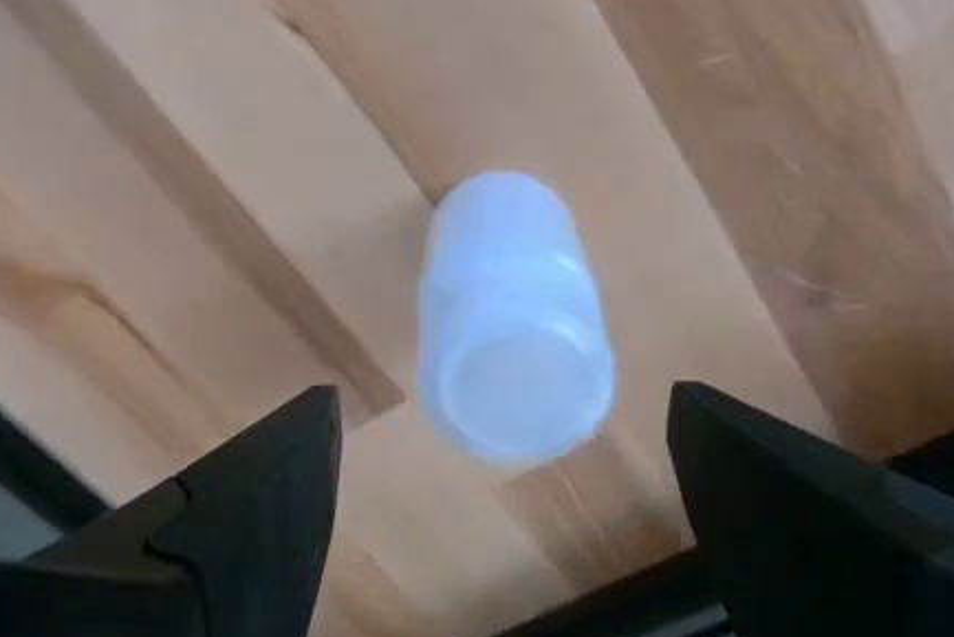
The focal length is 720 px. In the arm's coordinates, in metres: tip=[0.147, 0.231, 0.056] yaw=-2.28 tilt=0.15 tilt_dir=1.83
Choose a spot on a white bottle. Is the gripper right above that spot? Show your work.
White bottle: at (514, 322)
Where the gripper would land: (516, 409)
Offset right in the image ≈ -0.001 m
Offset up in the image ≈ 0.014 m
Image right, in the arm's axes = (cos(yaw), sin(yaw)) = (cos(-2.28), sin(-2.28)) = (-0.651, -0.759)
Image up, in the arm's axes = (-sin(yaw), cos(yaw)) = (0.759, -0.651)
Move = offset right · image right + offset up · image up = -0.001 · (-0.651, -0.759) + 0.014 · (0.759, -0.651) = (0.011, -0.008) m
Goal = tip + move = (0.147, 0.231) + (0.011, -0.008) = (0.158, 0.223) m
Length of the move = √(0.011² + (-0.008)²) = 0.014 m
Lined up (within 0.02 m)? 0.014 < 0.02, so yes
